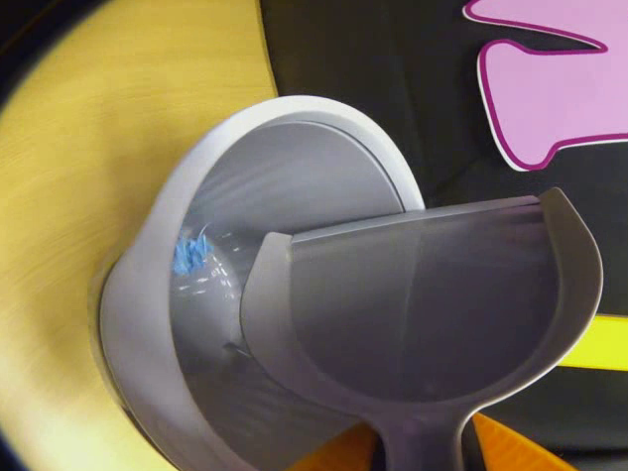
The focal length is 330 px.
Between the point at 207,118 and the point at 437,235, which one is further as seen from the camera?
the point at 207,118

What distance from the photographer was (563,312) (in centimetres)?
12.2

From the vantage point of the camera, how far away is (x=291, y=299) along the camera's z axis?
0.21 metres

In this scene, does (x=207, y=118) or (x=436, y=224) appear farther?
(x=207, y=118)

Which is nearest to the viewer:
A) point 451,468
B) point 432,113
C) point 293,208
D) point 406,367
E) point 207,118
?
point 451,468

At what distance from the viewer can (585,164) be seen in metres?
0.21

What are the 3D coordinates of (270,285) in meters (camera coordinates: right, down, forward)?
(-0.030, 0.035, 0.206)

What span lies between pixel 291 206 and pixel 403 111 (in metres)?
0.20

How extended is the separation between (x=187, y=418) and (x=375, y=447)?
7.2 cm

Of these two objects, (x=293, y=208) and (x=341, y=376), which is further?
(x=293, y=208)

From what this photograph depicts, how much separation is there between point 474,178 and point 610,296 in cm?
22.1

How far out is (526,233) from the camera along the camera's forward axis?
157 mm

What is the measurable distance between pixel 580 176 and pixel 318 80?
35.0cm

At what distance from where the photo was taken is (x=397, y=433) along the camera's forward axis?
99 millimetres

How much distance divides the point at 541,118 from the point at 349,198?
204 millimetres

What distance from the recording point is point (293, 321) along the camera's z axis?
197 millimetres

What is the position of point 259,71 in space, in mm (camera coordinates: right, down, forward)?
(-114, -298, 454)

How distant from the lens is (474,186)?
0.995 ft

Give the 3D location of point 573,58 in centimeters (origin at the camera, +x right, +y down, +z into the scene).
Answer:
(20.8, -20.4, 17.7)

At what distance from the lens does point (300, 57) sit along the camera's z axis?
1.317 feet

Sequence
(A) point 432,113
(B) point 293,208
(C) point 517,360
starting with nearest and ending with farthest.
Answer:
(C) point 517,360
(B) point 293,208
(A) point 432,113

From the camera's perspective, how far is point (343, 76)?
364mm

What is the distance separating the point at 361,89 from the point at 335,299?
29.8cm
